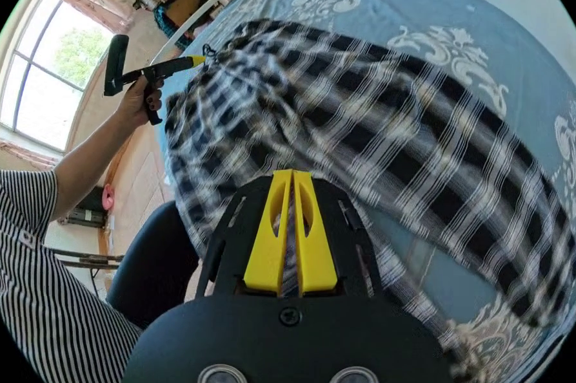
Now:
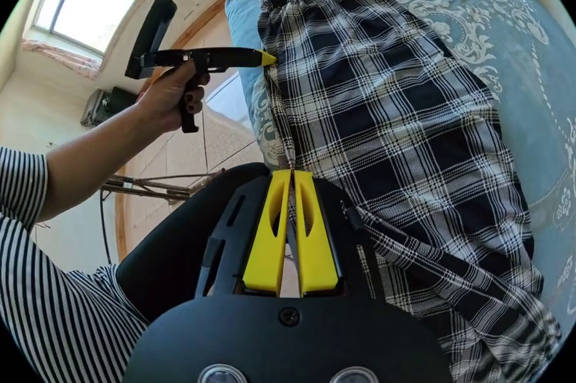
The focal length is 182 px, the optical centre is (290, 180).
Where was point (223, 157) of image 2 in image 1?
hidden
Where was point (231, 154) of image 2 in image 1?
hidden
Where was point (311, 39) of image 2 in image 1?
[188, 108]
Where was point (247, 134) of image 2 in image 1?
hidden
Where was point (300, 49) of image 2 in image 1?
[183, 117]
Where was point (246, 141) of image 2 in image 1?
hidden
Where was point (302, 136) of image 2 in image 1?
[184, 166]
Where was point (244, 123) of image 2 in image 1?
hidden
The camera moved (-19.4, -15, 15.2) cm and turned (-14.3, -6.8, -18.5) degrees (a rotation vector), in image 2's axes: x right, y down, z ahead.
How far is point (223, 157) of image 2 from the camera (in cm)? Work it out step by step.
Match in image 1: hidden, so can't triangulate
Depth by eye: about 120.0 cm
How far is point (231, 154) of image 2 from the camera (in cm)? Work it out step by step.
Match in image 1: hidden, so can't triangulate
Depth by eye: about 116.6 cm
